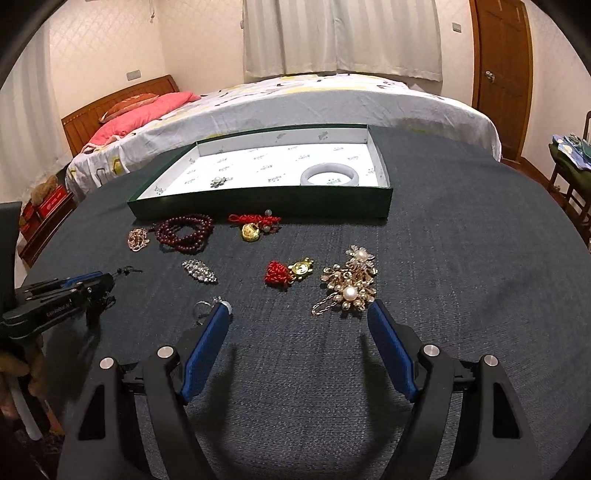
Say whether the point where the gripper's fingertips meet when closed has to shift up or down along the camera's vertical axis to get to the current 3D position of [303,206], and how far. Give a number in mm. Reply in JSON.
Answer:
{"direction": "up", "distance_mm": 74}

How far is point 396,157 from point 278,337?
1.003ft

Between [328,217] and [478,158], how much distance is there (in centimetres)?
38.9

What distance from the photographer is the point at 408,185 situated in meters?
0.243

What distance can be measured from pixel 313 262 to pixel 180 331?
0.382 feet

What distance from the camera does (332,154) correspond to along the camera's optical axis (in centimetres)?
31.9

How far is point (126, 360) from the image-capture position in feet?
0.414

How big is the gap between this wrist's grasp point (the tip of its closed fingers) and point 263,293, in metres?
0.044

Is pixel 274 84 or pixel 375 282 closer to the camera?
pixel 375 282

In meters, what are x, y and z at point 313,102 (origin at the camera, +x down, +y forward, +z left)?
(-0.370, 0.494, -0.038)

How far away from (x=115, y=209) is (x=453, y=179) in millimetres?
561

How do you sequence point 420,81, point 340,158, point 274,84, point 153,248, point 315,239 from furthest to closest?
point 420,81
point 274,84
point 340,158
point 153,248
point 315,239

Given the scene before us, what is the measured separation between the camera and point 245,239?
8.06 inches

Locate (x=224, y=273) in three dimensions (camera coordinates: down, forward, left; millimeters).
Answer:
(22, 181, 61)

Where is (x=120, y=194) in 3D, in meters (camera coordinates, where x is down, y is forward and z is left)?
(-0.112, 0.358, 0.375)

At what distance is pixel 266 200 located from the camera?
20.7cm

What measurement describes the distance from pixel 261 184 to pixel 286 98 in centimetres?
38.4

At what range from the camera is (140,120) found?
93.6 centimetres

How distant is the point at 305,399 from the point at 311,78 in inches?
68.89

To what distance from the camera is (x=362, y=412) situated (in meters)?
0.097

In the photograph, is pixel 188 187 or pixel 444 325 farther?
pixel 188 187

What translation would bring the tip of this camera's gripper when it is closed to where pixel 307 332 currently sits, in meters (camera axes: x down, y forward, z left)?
(0.018, 0.009, -0.005)

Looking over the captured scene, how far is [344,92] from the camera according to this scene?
0.463 meters

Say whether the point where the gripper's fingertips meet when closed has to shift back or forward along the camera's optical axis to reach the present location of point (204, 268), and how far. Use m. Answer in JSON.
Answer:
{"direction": "forward", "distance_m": 0.046}

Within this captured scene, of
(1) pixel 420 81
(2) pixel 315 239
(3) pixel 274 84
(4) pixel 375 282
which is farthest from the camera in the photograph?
(1) pixel 420 81

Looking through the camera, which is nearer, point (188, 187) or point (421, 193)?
point (421, 193)

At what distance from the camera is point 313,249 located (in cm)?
18.9
